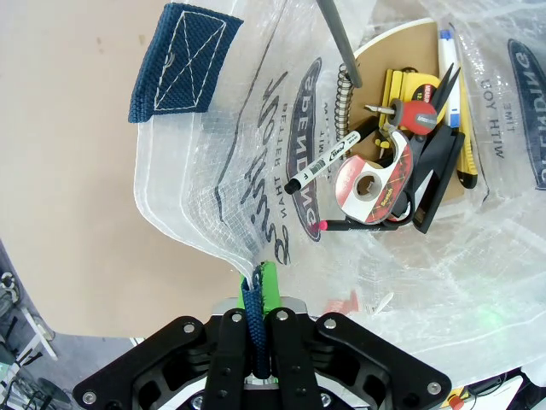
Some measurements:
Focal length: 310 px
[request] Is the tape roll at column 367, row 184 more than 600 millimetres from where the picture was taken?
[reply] No.
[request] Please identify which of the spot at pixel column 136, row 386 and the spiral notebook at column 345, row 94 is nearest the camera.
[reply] spot at pixel column 136, row 386
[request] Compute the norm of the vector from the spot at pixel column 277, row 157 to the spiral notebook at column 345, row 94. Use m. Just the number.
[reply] 0.096
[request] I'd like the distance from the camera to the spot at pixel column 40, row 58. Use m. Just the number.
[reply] 0.283
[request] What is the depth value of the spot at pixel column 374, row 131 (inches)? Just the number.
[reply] 11.6
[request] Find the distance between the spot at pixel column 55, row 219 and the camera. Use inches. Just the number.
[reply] 13.9
